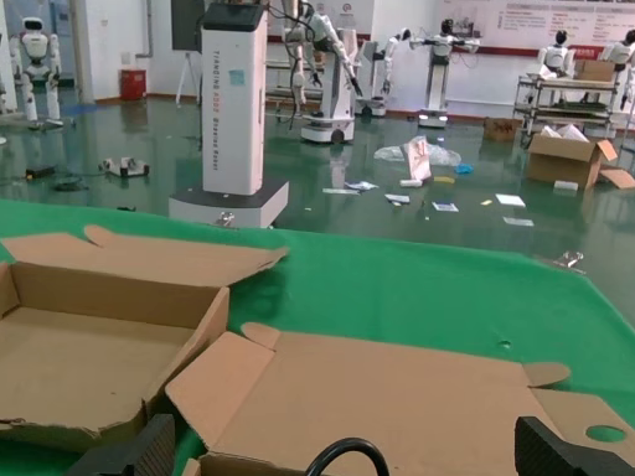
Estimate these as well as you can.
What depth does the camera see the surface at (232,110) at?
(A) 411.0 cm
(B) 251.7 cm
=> B
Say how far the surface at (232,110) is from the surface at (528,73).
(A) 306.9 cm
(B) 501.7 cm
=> B
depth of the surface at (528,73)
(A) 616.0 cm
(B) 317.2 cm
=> A
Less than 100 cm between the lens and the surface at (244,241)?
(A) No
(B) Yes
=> B
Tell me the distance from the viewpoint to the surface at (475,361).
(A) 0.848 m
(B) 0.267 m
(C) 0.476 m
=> C
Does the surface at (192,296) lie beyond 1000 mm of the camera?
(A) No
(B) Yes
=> A
